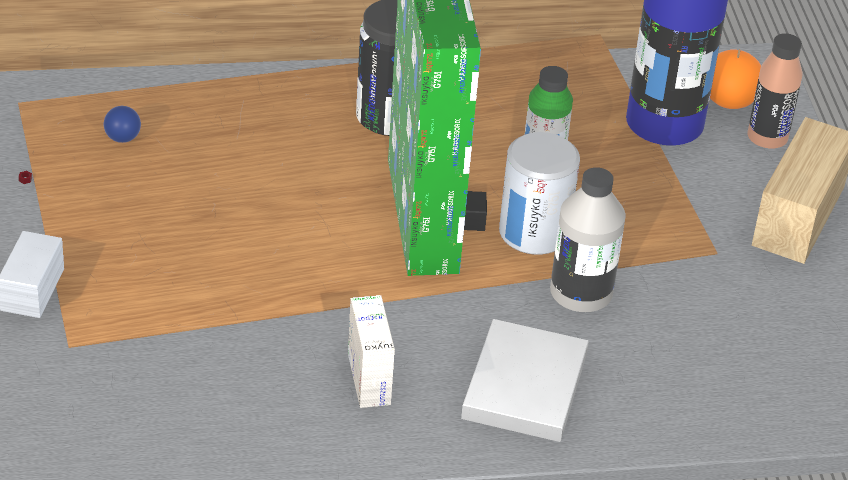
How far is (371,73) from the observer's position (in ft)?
7.590

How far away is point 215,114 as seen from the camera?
2379mm

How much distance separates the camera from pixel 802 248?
2244 millimetres

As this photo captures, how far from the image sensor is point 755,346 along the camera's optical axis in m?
2.160

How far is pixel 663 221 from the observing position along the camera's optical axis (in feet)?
7.512

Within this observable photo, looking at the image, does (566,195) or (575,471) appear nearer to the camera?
(575,471)

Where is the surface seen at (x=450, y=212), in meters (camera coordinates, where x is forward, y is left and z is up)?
(2.151, -0.026, 0.027)

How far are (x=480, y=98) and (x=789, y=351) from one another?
0.487 meters

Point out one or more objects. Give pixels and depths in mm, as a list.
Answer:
- bottle (776, 93): 2343 mm
- box (370, 351): 2016 mm

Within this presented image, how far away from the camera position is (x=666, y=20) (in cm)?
227.9

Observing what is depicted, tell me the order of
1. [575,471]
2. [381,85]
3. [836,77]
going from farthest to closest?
1. [836,77]
2. [381,85]
3. [575,471]

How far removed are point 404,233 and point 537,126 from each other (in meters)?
0.210

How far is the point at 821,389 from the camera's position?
83.49 inches

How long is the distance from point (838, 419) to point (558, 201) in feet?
1.161

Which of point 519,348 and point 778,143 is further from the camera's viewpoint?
point 778,143

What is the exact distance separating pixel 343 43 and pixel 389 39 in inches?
20.29

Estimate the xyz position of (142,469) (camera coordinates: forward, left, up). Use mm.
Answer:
(1993, 260, -212)

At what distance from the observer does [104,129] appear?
2.321 metres
